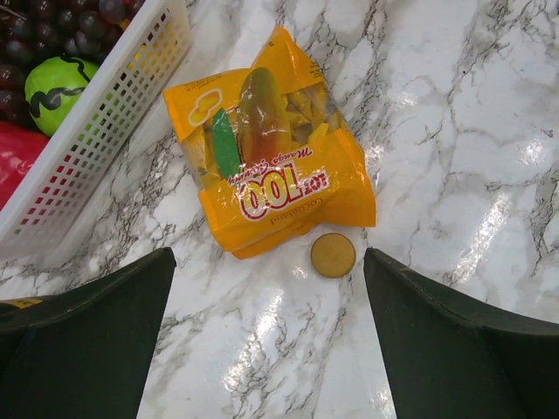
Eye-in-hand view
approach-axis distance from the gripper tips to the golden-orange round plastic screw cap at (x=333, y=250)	8.6 centimeters.
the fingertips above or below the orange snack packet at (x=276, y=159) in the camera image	Below.
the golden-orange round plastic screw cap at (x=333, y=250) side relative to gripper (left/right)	Right.
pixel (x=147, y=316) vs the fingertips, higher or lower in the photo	Lower.
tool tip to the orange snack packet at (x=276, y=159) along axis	11.6 centimeters.
